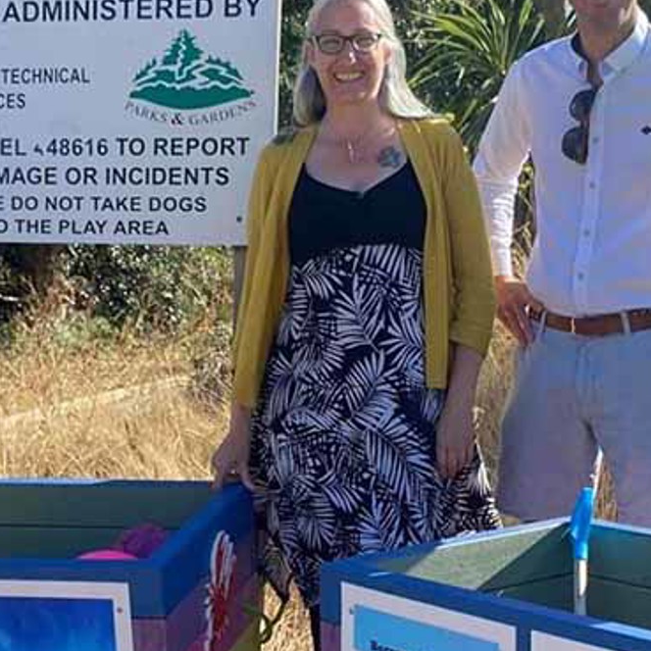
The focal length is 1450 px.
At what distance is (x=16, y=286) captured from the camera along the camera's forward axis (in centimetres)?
1049

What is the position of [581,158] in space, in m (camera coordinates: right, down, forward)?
(0.57, -0.37, 3.36)

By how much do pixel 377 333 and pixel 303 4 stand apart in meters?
8.77

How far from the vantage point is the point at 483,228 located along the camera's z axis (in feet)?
10.7

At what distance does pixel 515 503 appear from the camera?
3463mm

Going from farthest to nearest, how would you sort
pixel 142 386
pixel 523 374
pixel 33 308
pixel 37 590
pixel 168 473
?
pixel 33 308 → pixel 142 386 → pixel 168 473 → pixel 523 374 → pixel 37 590

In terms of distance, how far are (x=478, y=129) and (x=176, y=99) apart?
7.60 meters

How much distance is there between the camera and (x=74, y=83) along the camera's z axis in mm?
3988

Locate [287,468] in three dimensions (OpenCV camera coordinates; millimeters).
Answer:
(-86, 324, 3289)

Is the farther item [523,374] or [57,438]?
[57,438]

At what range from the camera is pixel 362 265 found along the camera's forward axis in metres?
3.24

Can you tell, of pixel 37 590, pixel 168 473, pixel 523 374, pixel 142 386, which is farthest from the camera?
pixel 142 386

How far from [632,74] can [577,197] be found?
0.95 ft

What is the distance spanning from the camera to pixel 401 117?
3.29m

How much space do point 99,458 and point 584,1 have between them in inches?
143

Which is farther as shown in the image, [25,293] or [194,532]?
[25,293]

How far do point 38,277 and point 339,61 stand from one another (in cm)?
746

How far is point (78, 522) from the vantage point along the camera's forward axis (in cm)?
361

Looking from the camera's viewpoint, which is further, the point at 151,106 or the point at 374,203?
the point at 151,106

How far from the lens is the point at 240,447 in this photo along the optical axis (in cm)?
339

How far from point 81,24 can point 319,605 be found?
183 cm

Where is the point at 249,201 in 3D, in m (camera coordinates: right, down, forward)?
(-0.18, -0.29, 3.44)

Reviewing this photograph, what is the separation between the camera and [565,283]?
334 centimetres
